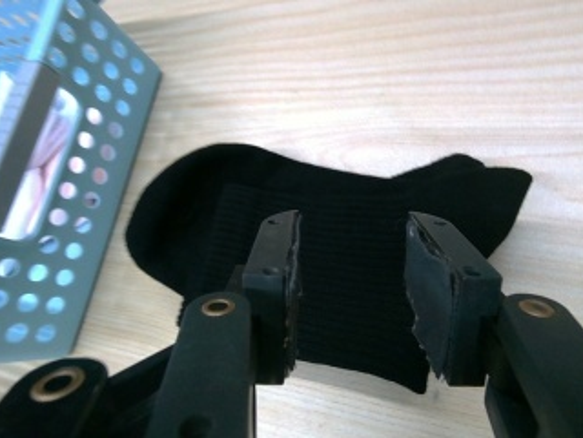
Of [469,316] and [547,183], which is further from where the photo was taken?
[547,183]

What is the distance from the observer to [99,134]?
23.6cm

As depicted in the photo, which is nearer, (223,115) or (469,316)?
(469,316)

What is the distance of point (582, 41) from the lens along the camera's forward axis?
17.5 cm

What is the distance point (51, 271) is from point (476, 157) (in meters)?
0.223

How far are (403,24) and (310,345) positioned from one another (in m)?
0.178

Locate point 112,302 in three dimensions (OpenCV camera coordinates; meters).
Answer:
(-0.104, 0.049, 0.239)

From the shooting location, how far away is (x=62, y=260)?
0.223 meters

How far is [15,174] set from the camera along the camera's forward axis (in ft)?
0.598

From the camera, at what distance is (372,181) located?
190 millimetres

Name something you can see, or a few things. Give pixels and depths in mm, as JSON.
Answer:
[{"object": "basket", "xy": [70, 183], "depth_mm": 223}, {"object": "tabletop", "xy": [496, 90], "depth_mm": 185}, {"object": "black sock", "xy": [334, 247], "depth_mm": 184}]

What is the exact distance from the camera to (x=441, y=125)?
191 mm

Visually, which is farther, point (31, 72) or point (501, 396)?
point (31, 72)

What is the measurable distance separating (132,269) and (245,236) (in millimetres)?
82

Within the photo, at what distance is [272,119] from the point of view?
0.761 ft

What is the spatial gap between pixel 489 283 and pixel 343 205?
0.402ft

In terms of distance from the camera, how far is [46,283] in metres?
0.216

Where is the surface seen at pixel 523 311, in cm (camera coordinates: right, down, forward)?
(4.1, 1.6, 6.6)
